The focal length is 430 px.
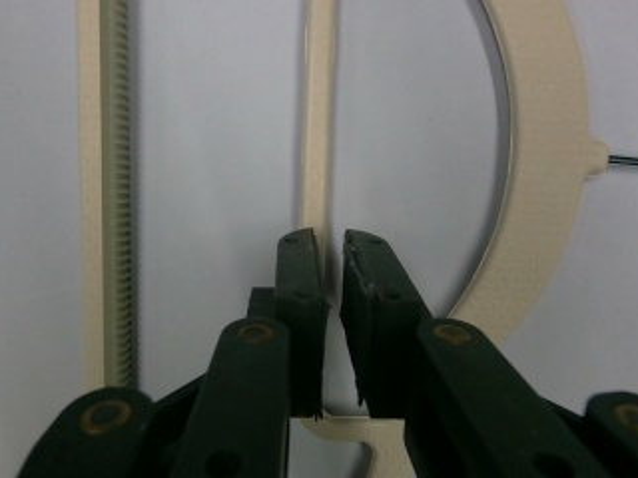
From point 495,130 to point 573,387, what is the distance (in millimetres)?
72

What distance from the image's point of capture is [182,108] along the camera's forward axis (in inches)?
4.33

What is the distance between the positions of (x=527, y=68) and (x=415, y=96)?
29 mm

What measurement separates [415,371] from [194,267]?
2.64 inches

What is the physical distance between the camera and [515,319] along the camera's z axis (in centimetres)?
11.7

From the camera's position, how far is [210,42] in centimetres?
10.9

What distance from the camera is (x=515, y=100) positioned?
0.371ft

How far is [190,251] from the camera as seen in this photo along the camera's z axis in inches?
4.45

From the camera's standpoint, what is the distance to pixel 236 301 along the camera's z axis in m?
0.115

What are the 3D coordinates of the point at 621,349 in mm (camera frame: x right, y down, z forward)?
(80, 29, 120)

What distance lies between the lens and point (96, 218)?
108mm

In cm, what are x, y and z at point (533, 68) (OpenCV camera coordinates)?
(5.4, -4.3, 11.2)

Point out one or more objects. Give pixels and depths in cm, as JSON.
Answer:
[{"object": "ribbed bar", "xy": [102, 190], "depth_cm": 10.8}, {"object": "curved shoulder", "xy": [549, 150], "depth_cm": 11.4}]

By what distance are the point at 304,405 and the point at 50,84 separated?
0.334 ft

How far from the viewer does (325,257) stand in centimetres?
10.1
